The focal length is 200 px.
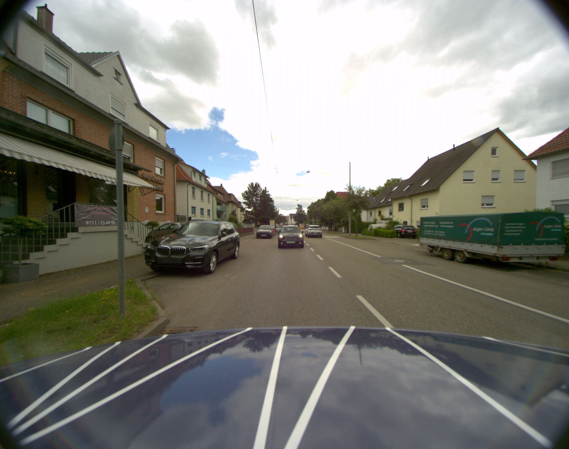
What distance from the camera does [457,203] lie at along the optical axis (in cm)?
2178

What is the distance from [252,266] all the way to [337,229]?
135 feet

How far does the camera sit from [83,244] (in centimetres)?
678

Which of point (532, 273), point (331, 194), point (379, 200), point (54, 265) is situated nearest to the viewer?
point (54, 265)

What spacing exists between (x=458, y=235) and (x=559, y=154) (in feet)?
46.5

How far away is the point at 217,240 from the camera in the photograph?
23.8ft

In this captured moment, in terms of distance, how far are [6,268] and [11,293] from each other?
98cm

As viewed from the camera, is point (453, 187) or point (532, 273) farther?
point (453, 187)

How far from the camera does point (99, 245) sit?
7370 mm

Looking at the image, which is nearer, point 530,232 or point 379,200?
point 530,232

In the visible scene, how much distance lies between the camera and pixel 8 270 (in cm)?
495

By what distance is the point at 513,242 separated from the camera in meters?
6.80

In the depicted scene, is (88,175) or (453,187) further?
(453,187)

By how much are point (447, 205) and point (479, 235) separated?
17.8 m

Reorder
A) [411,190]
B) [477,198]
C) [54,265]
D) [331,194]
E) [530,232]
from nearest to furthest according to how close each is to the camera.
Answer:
[54,265] < [530,232] < [477,198] < [411,190] < [331,194]

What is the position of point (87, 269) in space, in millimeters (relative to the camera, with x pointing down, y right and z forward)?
(1474, -6873, 6917)

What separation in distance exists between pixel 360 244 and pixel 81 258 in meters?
17.7

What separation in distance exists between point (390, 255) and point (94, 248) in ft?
44.9

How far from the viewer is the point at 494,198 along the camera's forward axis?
857 inches

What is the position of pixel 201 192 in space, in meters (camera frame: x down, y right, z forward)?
(-5.47, -13.51, 32.03)

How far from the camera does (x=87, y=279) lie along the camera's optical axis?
5765mm

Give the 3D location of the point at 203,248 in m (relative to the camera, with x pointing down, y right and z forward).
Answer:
(0.66, -2.50, 6.12)

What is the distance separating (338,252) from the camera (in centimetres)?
1245
